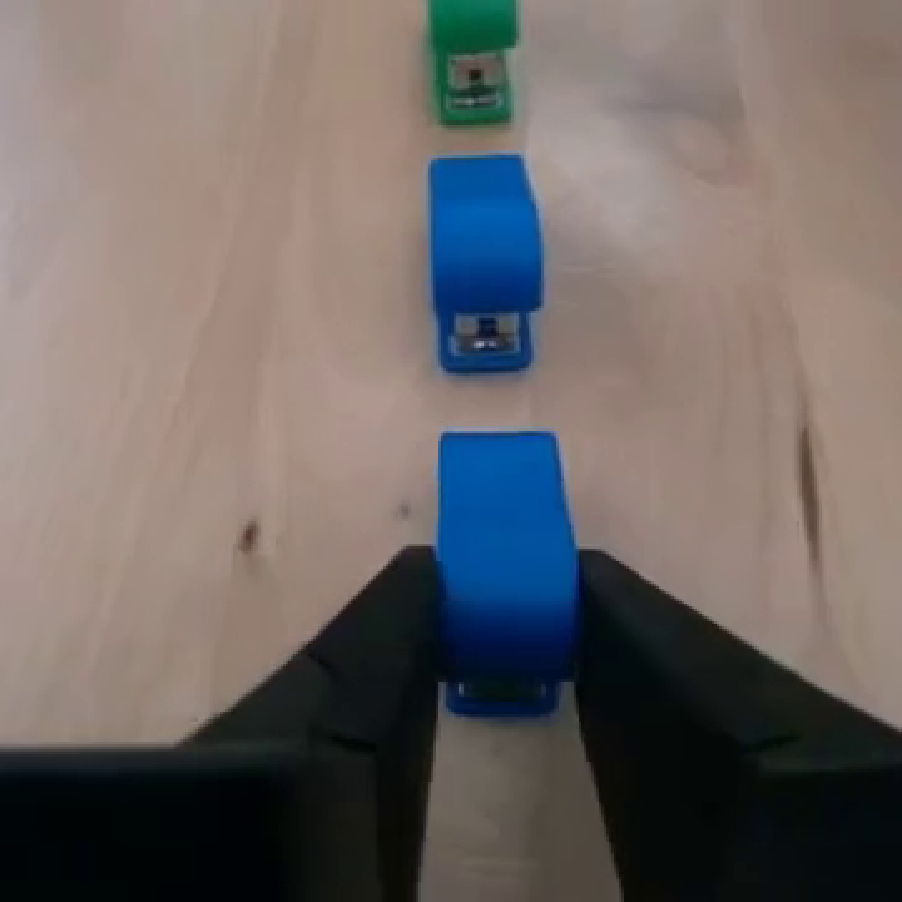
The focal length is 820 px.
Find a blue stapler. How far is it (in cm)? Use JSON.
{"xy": [479, 191], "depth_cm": 13.2}
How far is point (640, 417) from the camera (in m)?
0.134
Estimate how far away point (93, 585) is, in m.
0.124
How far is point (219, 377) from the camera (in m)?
0.142
